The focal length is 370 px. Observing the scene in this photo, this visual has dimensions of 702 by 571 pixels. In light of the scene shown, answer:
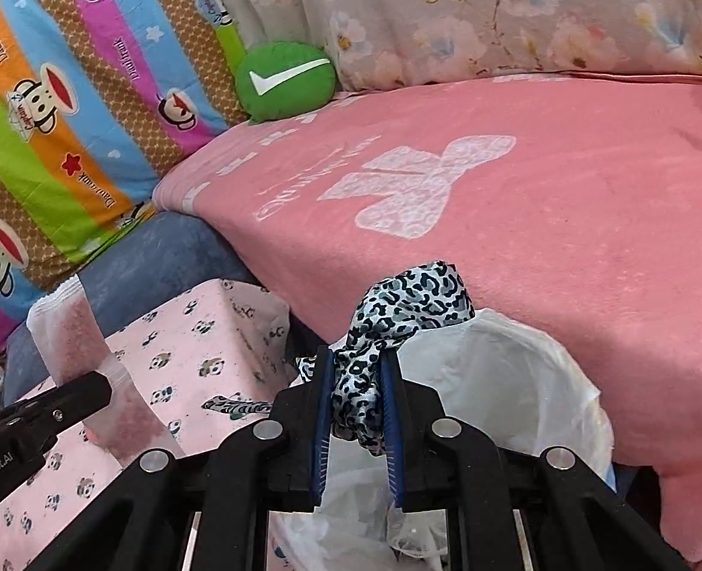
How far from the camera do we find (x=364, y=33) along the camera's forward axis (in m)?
0.927

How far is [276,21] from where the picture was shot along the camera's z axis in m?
1.059

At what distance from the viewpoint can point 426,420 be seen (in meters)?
0.083

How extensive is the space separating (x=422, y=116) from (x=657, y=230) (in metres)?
0.553

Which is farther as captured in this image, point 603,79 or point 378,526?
point 603,79

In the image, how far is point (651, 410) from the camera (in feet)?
0.711

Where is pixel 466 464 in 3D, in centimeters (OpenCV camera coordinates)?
(2.3, 3.6, 6.7)

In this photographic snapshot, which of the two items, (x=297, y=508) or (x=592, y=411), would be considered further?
(x=592, y=411)

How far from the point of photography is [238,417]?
13.25 inches

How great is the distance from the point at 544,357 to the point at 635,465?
190mm

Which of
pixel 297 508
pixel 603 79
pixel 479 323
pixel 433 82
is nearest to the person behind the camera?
pixel 297 508

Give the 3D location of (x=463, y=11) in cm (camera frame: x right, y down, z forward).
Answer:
(27.3, -66.1, 69.2)

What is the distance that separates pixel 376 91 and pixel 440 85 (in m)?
0.300

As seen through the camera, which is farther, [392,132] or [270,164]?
[270,164]

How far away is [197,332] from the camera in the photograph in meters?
0.473

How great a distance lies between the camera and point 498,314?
0.993 ft

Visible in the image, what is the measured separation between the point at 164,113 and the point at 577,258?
3.904ft

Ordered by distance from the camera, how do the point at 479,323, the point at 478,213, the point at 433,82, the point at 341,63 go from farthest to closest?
the point at 341,63, the point at 433,82, the point at 478,213, the point at 479,323

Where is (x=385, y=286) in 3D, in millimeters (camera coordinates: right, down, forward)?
(12, 0, 132)

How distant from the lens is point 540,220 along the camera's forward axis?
34.1cm

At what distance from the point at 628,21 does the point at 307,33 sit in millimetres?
1036

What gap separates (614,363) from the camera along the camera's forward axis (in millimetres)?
229

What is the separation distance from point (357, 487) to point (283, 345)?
37.4 cm
